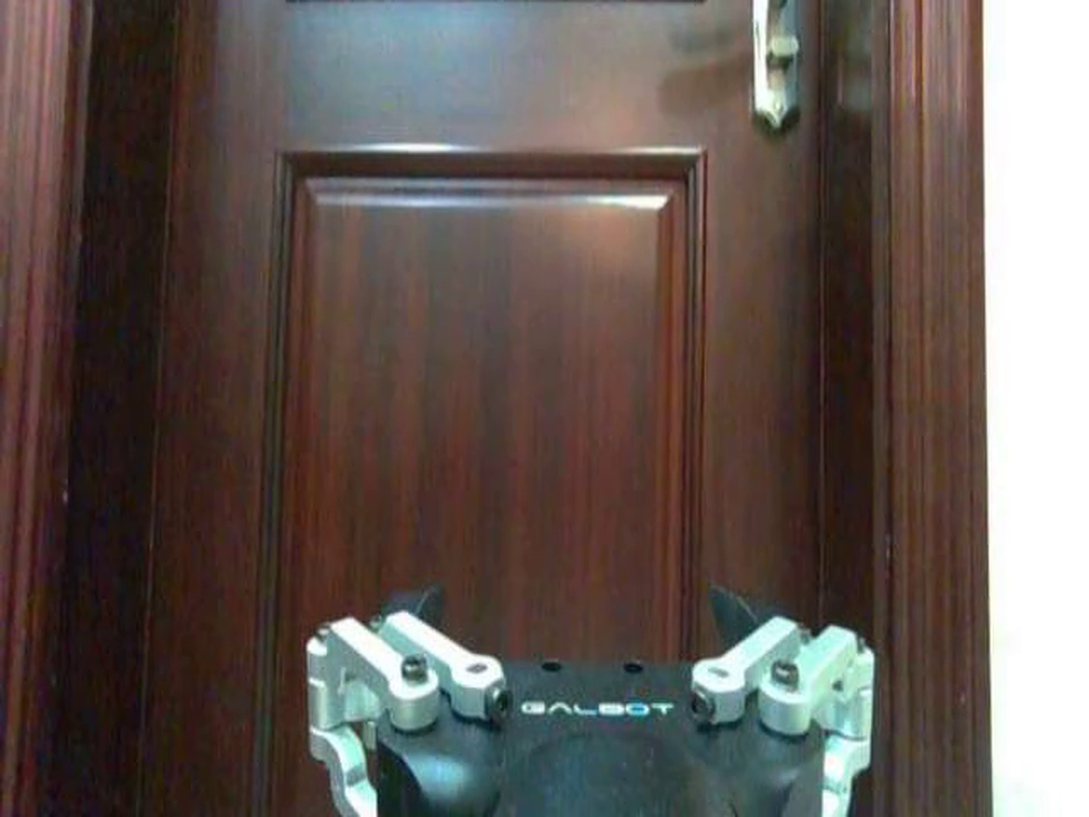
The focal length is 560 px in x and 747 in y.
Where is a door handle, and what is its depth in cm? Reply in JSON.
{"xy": [776, 50], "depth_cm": 53.8}
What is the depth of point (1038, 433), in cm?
43.4
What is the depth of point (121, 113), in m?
0.514
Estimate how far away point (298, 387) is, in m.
0.560
